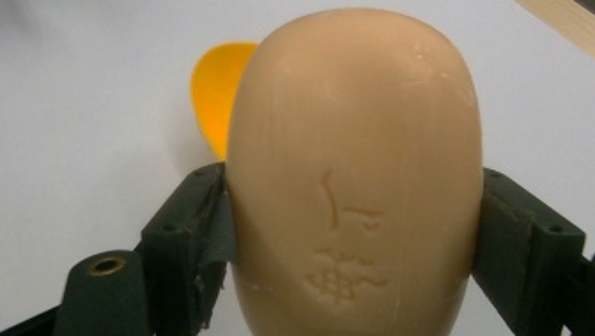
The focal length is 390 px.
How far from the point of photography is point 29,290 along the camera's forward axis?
0.20 meters

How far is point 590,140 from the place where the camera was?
273mm

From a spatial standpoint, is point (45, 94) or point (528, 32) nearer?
point (45, 94)

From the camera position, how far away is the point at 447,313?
0.277ft

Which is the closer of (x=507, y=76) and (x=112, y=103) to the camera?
(x=112, y=103)

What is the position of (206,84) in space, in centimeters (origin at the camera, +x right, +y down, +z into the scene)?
(-5.2, -4.8, 22.1)

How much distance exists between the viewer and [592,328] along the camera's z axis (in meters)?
0.06

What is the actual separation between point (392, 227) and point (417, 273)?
11 millimetres

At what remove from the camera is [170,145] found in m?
0.25

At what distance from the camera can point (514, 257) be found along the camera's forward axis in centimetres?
7.4

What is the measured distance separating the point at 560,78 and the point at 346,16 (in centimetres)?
30.3

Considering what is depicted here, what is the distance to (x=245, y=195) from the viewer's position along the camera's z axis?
0.273ft

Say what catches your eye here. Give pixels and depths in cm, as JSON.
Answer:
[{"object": "smooth tan oval soap bar", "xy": [355, 190], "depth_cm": 7.5}]

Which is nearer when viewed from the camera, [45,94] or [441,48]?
[441,48]

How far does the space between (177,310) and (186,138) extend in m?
0.20

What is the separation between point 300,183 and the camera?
0.08 metres

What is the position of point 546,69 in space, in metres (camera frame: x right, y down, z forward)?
(0.202, -0.080, 0.305)
